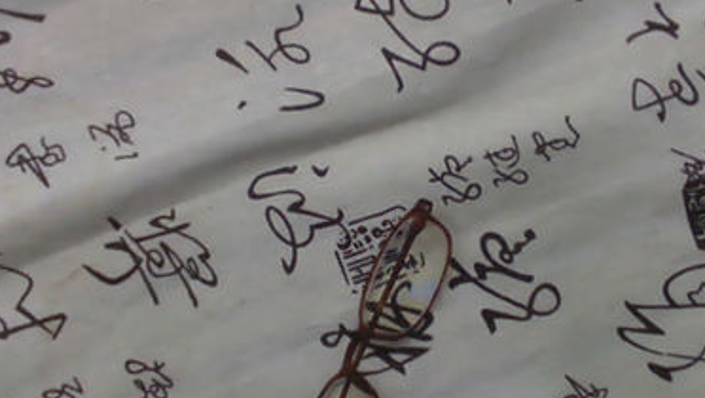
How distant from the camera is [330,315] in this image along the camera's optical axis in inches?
13.02

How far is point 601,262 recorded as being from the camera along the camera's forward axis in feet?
1.086

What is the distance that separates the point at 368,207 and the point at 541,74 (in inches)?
3.24

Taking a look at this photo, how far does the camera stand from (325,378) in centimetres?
33.3

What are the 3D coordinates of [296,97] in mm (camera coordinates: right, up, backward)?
(-21, 38, -318)

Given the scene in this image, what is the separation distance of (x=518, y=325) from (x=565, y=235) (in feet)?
0.130

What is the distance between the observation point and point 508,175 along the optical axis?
325 mm

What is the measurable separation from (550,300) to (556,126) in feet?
0.224

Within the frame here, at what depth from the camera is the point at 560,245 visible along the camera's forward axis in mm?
330

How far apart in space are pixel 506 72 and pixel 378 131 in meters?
0.053

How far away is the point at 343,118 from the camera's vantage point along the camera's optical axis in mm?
320

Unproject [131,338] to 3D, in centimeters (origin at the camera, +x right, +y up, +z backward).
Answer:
(-8.3, -5.3, -32.8)

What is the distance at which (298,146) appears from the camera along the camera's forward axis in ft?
1.057

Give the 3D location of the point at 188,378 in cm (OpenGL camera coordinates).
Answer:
(-6.3, -6.9, -33.1)

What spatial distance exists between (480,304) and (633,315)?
0.202 ft

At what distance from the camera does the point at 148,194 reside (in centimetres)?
32.2

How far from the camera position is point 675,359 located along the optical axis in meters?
0.337
